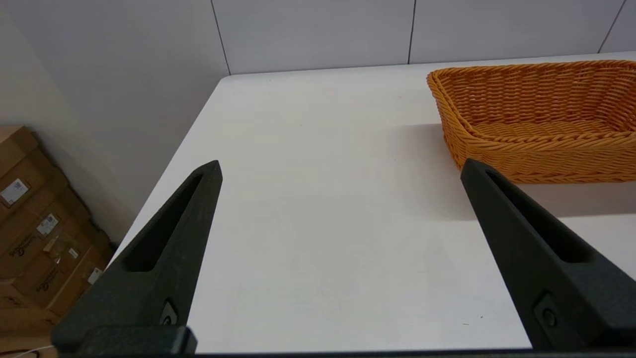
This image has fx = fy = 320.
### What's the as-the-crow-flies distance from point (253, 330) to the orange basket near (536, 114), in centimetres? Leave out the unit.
49.5

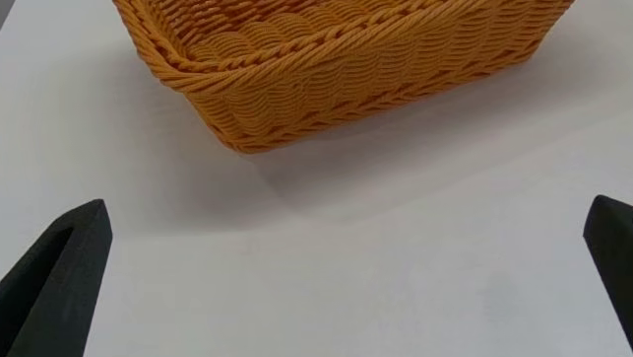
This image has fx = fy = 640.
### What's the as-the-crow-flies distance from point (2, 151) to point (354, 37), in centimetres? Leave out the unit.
24.9

